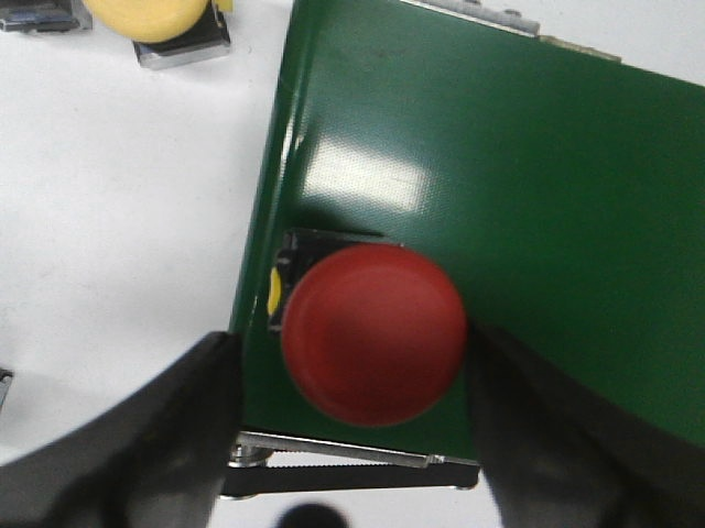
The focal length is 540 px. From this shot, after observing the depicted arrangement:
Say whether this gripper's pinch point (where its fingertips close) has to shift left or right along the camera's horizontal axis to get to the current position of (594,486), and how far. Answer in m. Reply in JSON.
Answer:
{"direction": "right", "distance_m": 0.030}

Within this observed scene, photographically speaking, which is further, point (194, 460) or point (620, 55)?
point (620, 55)

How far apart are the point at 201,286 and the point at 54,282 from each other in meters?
0.062

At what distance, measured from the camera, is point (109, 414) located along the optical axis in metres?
0.080

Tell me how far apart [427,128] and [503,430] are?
108 mm

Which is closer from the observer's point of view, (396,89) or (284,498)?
(396,89)

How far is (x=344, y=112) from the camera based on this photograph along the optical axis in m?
0.176

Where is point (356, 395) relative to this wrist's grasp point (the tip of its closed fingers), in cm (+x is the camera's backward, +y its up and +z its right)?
(0.6, 0.2, 0.1)

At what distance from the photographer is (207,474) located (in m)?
0.096

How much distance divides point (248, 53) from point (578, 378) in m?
0.187

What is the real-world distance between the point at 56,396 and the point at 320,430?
135 mm

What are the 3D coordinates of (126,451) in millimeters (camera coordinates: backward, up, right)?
(-69, -26, -28)

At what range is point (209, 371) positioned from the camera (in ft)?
0.314

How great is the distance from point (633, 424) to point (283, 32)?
0.685ft

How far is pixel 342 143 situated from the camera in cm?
17.8

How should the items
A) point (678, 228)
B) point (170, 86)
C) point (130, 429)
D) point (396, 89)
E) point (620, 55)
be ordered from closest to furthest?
1. point (130, 429)
2. point (396, 89)
3. point (678, 228)
4. point (170, 86)
5. point (620, 55)

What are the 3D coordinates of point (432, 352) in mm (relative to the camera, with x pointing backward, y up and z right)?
(-113, -23, 16)

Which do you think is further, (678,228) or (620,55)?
(620,55)

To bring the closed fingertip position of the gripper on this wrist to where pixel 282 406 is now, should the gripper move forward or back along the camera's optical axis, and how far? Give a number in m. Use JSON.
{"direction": "forward", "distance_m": 0.073}

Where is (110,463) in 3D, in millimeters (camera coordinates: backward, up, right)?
(-66, -27, -29)

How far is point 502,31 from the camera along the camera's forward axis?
17.8 cm

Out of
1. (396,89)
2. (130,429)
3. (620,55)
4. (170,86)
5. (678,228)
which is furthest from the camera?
(620,55)

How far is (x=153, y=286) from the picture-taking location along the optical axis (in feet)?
0.806

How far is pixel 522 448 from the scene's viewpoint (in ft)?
0.304

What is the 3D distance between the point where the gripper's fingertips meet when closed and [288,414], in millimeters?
82

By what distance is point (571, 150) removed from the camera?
188 mm
